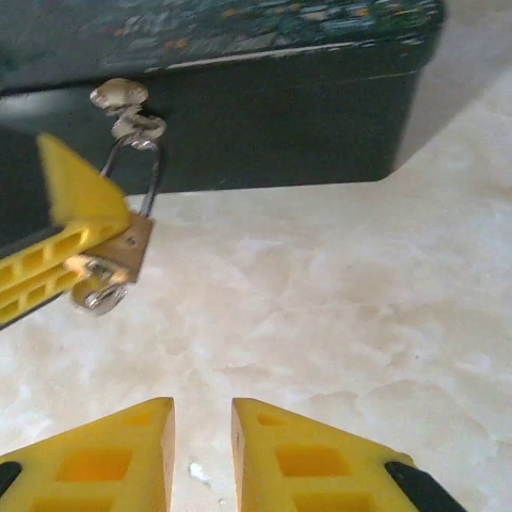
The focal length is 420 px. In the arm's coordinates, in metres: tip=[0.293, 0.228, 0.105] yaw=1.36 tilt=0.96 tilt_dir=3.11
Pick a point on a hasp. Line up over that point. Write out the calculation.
Hasp: pixel (121, 98)
Where the gripper would land: (258, 447)
Error right in the image ~ -0.038 m
Error up in the image ~ 0.128 m
Image right, in the arm's axes = (cos(yaw), sin(yaw)) = (cos(1.36), sin(1.36)) = (0.209, 0.978)
Image up, in the arm's axes = (-sin(yaw), cos(yaw)) = (-0.978, 0.209)
Move = error right * image right + error up * image up = -0.038 * (0.209, 0.978) + 0.128 * (-0.978, 0.209) = (-0.133, -0.010) m
New position = tip + move = (0.293, 0.228) + (-0.133, -0.010) = (0.160, 0.218) m
Distance to move = sqrt((-0.133)**2 + (-0.010)**2) = 0.133 m
Lined up to begin with (within 0.02 m)? 0.133 >= 0.02, so no
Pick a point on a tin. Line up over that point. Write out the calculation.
Tin: pixel (286, 118)
Where the gripper would land: (258, 447)
Error right in the image ~ 0.028 m
Error up in the image ~ 0.127 m
Image right, in the arm's axes = (cos(yaw), sin(yaw)) = (cos(1.36), sin(1.36)) = (0.209, 0.978)
Image up, in the arm's axes = (-sin(yaw), cos(yaw)) = (-0.978, 0.209)
Move = error right * image right + error up * image up = 0.028 * (0.209, 0.978) + 0.127 * (-0.978, 0.209) = (-0.118, 0.054) m
New position = tip + move = (0.293, 0.228) + (-0.118, 0.054) = (0.175, 0.282) m
Distance to move = sqrt((-0.118)**2 + 0.054**2) = 0.130 m
Lined up to begin with (within 0.02 m)? 0.130 >= 0.02, so no
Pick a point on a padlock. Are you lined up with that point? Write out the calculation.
Padlock: pixel (134, 248)
Where the gripper would land: (258, 447)
Error right in the image ~ -0.032 m
Error up in the image ~ 0.063 m
Image right, in the arm's axes = (cos(yaw), sin(yaw)) = (cos(1.36), sin(1.36)) = (0.209, 0.978)
Image up, in the arm's axes = (-sin(yaw), cos(yaw)) = (-0.978, 0.209)
Move = error right * image right + error up * image up = -0.032 * (0.209, 0.978) + 0.063 * (-0.978, 0.209) = (-0.068, -0.018) m
New position = tip + move = (0.293, 0.228) + (-0.068, -0.018) = (0.225, 0.210) m
Distance to move = sqrt((-0.068)**2 + (-0.018)**2) = 0.070 m
Lined up (within 0.02 m)? 0.070 >= 0.02, so no
